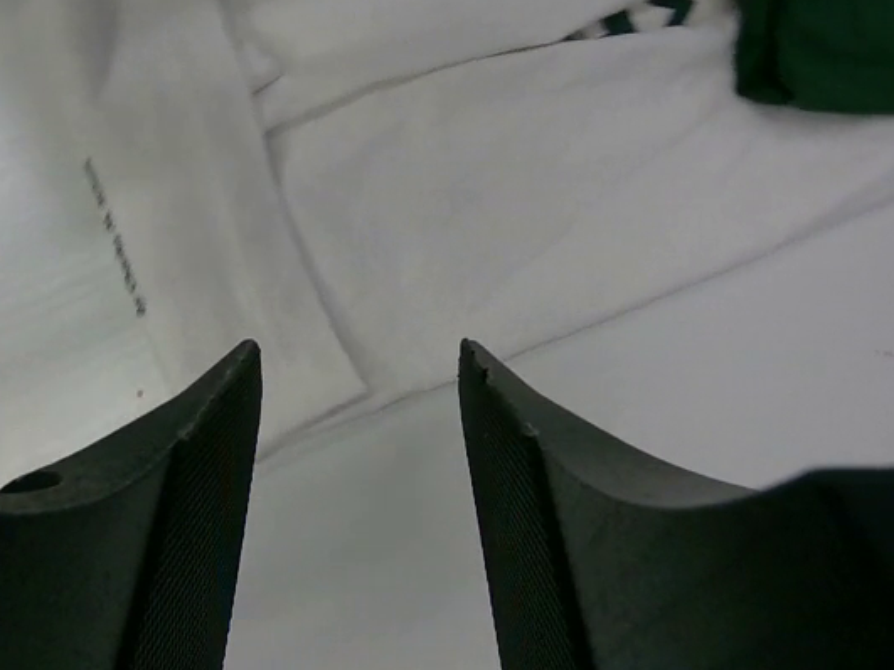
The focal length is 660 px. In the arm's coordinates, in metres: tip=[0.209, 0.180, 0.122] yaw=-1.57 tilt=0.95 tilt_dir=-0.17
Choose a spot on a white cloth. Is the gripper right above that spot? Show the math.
White cloth: pixel (505, 186)
Where the gripper would land: (297, 343)
Error right in the picture ≈ 0.086 m
Error up in the picture ≈ 0.064 m
Picture right, in the arm's axes = (cos(yaw), sin(yaw)) = (cos(-1.57), sin(-1.57)) = (0.001, -1.000)
Picture up, in the arm's axes = (-sin(yaw), cos(yaw)) = (1.000, 0.001)
Move = error right × picture right + error up × picture up = 0.086 × (0.001, -1.000) + 0.064 × (1.000, 0.001) = (0.064, -0.086) m
New position = tip + move = (0.209, 0.180) + (0.064, -0.086) = (0.273, 0.094) m
Distance to move = √(0.064² + (-0.086)²) = 0.107 m
Lined up (within 0.02 m)? 0.107 ≥ 0.02, so no
